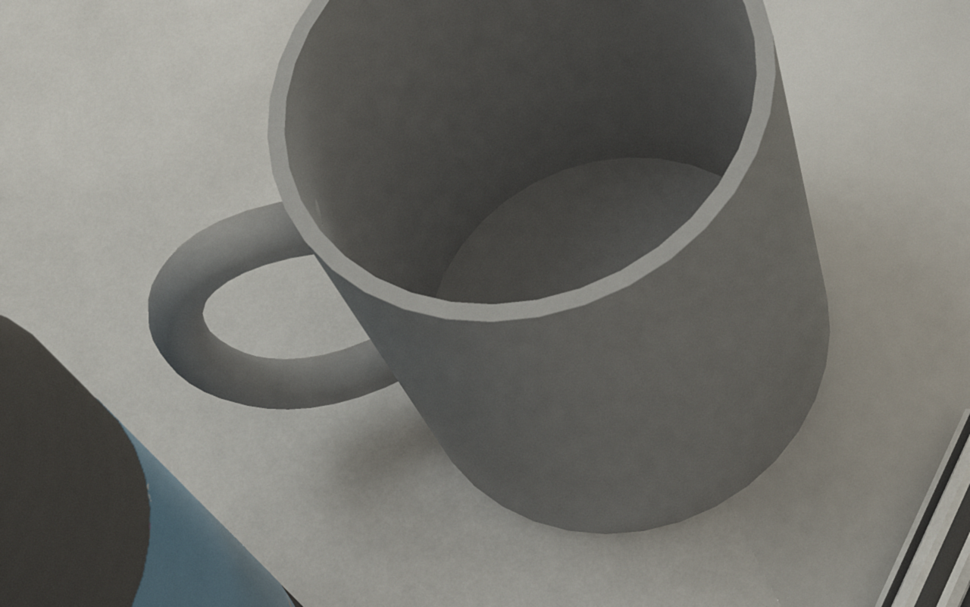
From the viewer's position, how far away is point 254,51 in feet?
1.570

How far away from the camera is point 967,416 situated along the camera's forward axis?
15.23 inches

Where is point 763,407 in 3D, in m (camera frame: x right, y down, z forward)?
(0.051, 0.019, 0.383)

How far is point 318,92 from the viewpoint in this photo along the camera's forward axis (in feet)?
1.193

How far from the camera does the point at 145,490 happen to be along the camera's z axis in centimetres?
30.1

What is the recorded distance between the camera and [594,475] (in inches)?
14.89

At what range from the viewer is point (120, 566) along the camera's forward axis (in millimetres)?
289

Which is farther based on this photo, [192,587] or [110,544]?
[192,587]

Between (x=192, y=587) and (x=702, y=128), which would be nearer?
(x=192, y=587)

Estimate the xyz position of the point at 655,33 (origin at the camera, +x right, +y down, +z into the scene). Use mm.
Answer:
(32, -51, 389)

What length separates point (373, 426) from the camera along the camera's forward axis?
428 mm

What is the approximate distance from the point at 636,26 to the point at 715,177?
0.170 feet

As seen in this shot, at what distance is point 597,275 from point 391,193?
51 mm

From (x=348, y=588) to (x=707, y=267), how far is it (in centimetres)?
12.2

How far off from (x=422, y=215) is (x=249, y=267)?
0.067 m

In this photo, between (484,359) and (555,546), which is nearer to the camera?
(484,359)

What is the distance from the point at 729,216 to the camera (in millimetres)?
325

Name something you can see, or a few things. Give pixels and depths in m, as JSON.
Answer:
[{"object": "mug", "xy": [533, 208], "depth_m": 0.437}]
